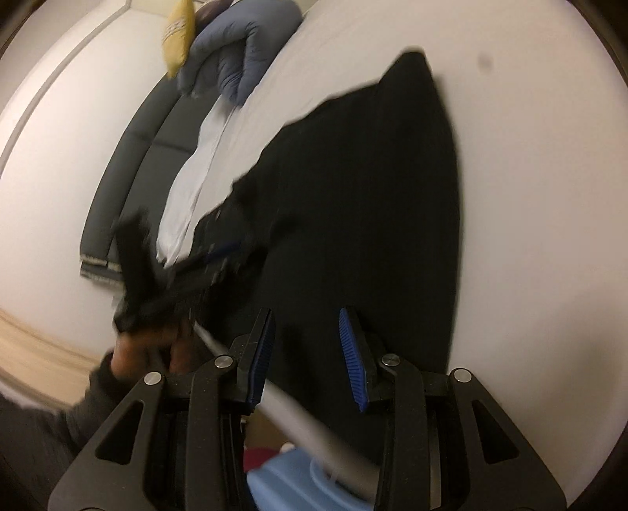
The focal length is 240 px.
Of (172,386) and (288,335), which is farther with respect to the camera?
(288,335)

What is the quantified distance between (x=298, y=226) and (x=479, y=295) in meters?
0.135

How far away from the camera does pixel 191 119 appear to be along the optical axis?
5.084 ft

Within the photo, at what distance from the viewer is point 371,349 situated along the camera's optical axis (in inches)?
3.78

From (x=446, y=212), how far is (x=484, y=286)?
0.144ft

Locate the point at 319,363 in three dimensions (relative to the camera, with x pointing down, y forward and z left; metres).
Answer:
(0.067, 0.146, -0.004)

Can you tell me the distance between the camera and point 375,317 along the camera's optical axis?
12.8cm

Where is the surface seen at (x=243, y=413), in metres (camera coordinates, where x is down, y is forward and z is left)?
(0.051, 0.067, 0.023)

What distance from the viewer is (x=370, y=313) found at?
0.130m

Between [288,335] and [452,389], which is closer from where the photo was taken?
[452,389]

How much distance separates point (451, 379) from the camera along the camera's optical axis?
0.071 metres

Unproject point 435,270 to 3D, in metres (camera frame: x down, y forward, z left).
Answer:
(0.006, 0.114, -0.063)

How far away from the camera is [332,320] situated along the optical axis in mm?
147

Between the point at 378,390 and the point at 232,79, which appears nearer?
the point at 378,390

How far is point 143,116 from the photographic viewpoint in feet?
4.381

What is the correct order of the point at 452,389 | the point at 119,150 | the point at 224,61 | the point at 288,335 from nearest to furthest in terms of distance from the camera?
1. the point at 452,389
2. the point at 288,335
3. the point at 224,61
4. the point at 119,150

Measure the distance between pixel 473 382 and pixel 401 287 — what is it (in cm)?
6.5

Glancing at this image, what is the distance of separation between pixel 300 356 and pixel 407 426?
0.373 ft

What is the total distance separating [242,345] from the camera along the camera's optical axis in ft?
0.313

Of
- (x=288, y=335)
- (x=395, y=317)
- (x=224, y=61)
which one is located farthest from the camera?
(x=224, y=61)

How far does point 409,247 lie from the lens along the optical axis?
0.405 feet

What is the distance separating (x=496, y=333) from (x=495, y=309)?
11 mm

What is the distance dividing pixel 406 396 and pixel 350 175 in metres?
0.136
